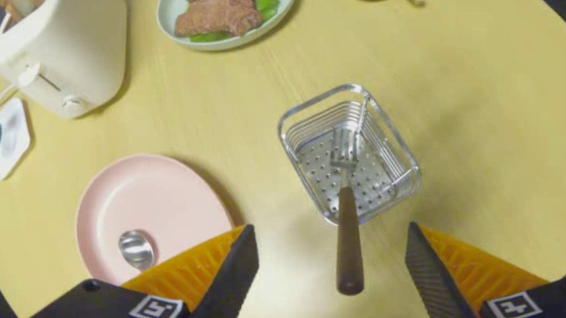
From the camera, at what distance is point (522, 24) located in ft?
1.066

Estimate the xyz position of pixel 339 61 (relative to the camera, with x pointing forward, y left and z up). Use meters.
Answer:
(0.354, -0.066, 0.134)

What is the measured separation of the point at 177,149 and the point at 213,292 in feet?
0.911

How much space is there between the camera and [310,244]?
0.304 meters

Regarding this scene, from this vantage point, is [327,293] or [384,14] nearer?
[327,293]

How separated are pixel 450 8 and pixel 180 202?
456 mm

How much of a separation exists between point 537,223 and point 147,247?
42.6 centimetres

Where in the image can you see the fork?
(347, 203)

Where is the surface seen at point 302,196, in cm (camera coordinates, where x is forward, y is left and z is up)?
(31.8, -1.8, -4.4)

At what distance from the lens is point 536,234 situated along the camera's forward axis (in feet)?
0.840

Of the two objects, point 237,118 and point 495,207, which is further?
point 237,118

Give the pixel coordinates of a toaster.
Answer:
(64,34)

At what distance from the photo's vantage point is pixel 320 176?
0.975 ft

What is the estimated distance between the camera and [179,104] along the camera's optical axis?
367mm

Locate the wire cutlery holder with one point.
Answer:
[390,174]

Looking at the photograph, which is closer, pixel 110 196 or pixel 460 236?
pixel 460 236

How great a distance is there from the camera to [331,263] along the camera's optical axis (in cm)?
29.5

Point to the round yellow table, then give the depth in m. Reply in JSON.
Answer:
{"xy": [486, 86], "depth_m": 0.313}

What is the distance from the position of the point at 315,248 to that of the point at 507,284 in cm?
23.2

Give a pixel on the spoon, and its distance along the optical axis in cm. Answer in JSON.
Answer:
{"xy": [138, 250], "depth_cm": 30.9}

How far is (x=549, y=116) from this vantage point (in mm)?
286

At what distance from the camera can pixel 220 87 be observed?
1.199 feet

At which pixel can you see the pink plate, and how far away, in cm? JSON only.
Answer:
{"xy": [149, 197], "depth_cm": 33.1}
